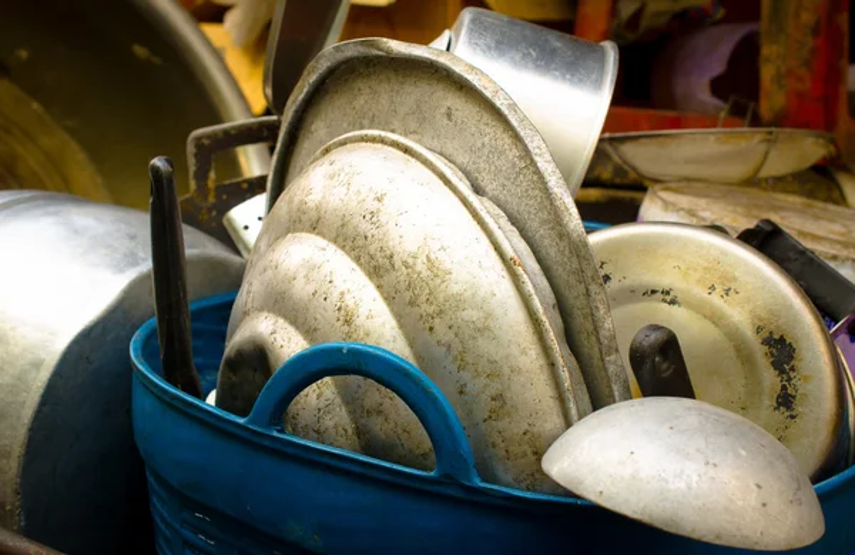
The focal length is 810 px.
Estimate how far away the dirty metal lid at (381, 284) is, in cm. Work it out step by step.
Endpoints: (234, 300), (590, 411)
Physical span ≈ 24.8 cm
Span in the image = √((590 − 234)² + (411 − 300)²) = 373 px
Distance from the camera = focal length × physical span / span in the image = 810 × 24.8 / 373 = 53.9 cm
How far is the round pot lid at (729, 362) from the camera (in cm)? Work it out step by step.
Endpoints: (588, 235), (839, 467)
Physical span ≈ 26.9 cm
Span in the image = √((839 − 588)² + (467 − 235)²) = 342 px
Distance from the camera = focal length × physical span / span in the image = 810 × 26.9 / 342 = 63.7 cm
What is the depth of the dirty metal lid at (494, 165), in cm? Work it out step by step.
Endpoints: (272, 164), (629, 382)
Physical span ≈ 29.3 cm
Span in the image = √((629 − 272)² + (382 − 164)²) = 418 px
Distance from the camera = focal length × physical span / span in the image = 810 × 29.3 / 418 = 56.8 cm
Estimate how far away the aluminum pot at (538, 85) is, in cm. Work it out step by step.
Endpoints: (460, 11), (594, 152)
Physical span ≈ 17.2 cm
Span in the image = √((594 − 460)² + (152 − 11)²) = 195 px
Distance from the camera = focal length × physical span / span in the image = 810 × 17.2 / 195 = 71.4 cm
